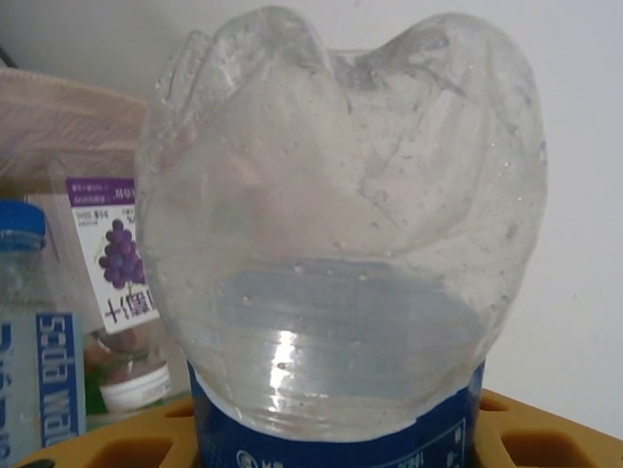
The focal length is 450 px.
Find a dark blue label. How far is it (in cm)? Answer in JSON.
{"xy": [423, 448], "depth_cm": 5.9}
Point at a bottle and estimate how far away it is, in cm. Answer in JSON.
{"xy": [26, 404], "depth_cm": 19.2}
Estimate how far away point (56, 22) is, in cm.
50.4
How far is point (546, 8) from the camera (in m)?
0.369
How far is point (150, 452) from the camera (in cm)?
7.2
